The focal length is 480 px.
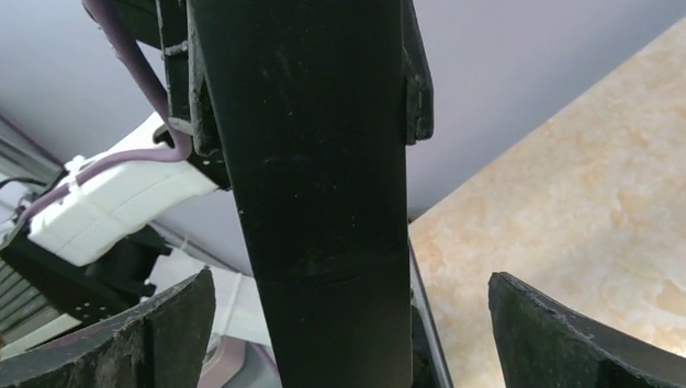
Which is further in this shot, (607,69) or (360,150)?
(607,69)

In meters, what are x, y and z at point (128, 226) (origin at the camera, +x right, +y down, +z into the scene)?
(-0.164, 0.025, 0.370)

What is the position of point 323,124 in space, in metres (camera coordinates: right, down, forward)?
(-0.004, -0.013, 0.093)

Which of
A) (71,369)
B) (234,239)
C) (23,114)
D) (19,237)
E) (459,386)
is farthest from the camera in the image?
(234,239)

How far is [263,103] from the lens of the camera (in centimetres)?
8.9

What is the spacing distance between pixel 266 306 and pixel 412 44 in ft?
0.223

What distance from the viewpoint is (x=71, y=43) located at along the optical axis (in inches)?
24.14

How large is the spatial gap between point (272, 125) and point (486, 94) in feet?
2.164

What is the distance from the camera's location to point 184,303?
0.121 meters

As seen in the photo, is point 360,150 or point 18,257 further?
point 18,257

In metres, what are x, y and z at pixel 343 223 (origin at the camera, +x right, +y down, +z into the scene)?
(0.000, 0.006, 0.104)

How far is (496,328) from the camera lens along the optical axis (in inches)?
5.32

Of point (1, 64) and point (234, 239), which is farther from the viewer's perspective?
point (234, 239)

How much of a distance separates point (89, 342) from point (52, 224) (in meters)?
0.336

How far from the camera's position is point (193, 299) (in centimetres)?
12.7

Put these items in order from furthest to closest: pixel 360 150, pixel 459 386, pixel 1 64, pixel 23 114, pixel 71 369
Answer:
pixel 23 114
pixel 1 64
pixel 459 386
pixel 360 150
pixel 71 369

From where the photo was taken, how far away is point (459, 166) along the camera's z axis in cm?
76.6

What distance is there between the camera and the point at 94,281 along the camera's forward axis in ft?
1.354

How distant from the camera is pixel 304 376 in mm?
123

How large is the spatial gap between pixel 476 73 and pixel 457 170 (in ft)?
0.536

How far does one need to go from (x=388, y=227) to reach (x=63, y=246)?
36.9 cm

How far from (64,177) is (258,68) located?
1.273 feet

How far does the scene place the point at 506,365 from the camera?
0.124 m
